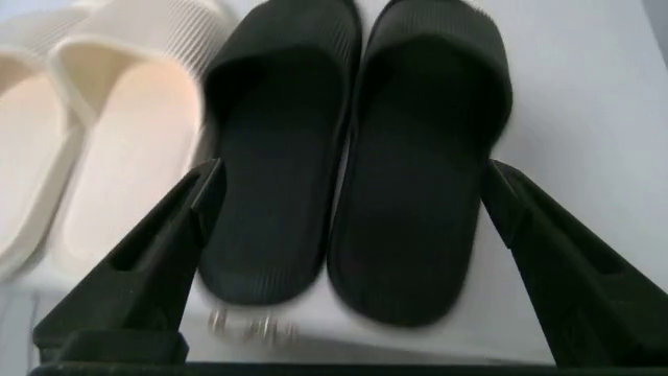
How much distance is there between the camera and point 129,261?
78mm

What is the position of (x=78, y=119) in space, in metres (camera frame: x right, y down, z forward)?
(-0.201, -0.054, 0.268)

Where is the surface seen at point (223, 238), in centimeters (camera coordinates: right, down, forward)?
(-6.8, 3.2, 21.2)

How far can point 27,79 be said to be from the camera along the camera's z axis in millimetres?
282

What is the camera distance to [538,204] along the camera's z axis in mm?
98

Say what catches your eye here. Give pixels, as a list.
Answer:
- black slippers (397, 166)
- cabinet (595, 104)

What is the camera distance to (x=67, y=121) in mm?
263

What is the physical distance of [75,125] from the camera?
0.266 meters

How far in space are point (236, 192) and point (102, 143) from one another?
0.417 ft

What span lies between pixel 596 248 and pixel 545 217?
0.046 ft

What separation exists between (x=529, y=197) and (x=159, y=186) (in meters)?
0.228

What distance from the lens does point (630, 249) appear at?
19.7 cm

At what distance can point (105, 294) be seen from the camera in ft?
0.219

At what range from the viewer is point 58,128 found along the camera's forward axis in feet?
0.857
